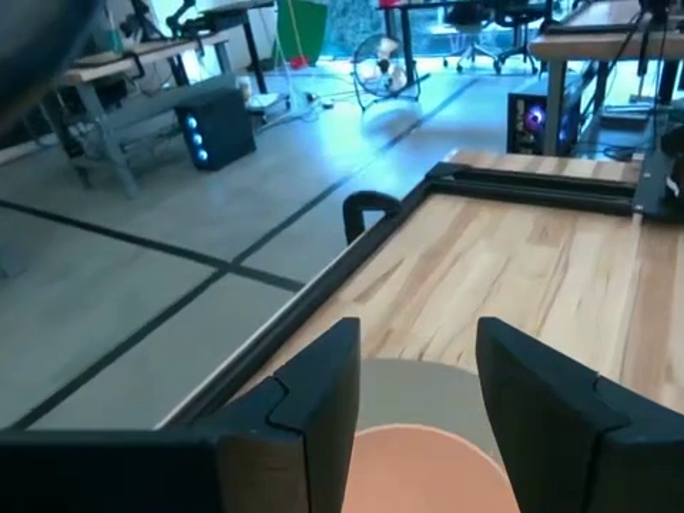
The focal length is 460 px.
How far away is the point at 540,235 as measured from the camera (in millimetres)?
612

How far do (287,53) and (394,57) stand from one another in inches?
50.16

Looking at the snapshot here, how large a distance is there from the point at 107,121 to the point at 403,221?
121.94 inches

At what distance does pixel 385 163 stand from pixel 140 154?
6.529ft

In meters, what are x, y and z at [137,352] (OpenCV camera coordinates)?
(-0.809, 0.383, 1.897)

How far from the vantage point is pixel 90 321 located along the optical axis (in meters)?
2.146

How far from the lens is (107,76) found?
3.407 metres

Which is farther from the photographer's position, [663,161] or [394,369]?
[663,161]

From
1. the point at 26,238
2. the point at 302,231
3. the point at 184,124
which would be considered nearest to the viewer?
the point at 302,231

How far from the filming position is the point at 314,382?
0.072 metres

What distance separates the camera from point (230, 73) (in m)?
3.767

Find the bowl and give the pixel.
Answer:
(418, 470)

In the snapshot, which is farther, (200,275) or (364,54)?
(364,54)

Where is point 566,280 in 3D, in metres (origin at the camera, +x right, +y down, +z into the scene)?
(0.265, 0.028, 0.524)

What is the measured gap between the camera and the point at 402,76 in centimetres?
452.4

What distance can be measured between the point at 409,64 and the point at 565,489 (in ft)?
15.841

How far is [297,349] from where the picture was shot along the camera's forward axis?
50.6 cm

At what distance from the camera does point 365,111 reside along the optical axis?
426.2 centimetres
